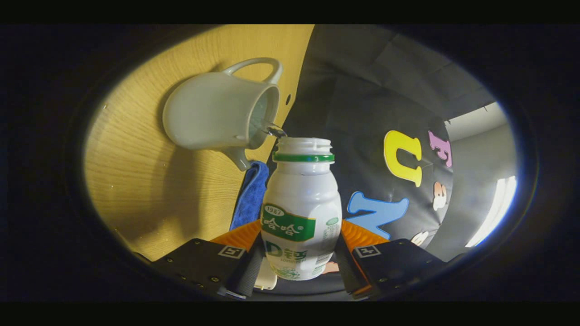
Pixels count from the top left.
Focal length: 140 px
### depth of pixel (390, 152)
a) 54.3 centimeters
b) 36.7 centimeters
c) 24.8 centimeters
a) 54.3 centimeters

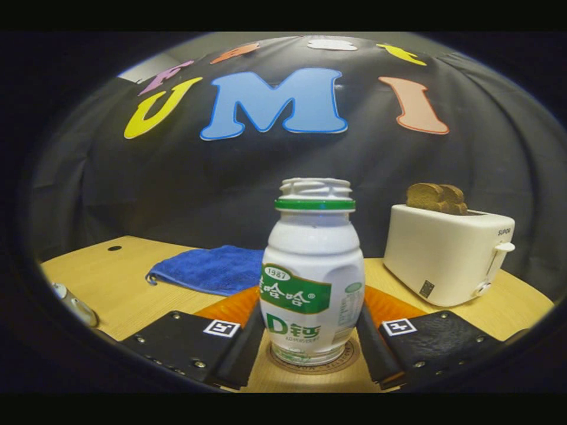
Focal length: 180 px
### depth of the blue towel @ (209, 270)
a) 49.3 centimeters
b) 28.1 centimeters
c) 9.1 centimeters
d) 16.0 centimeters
b) 28.1 centimeters

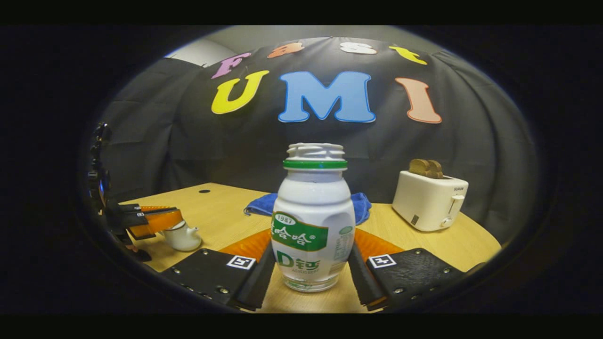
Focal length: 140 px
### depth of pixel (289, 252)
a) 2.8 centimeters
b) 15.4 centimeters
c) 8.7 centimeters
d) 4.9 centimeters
c) 8.7 centimeters

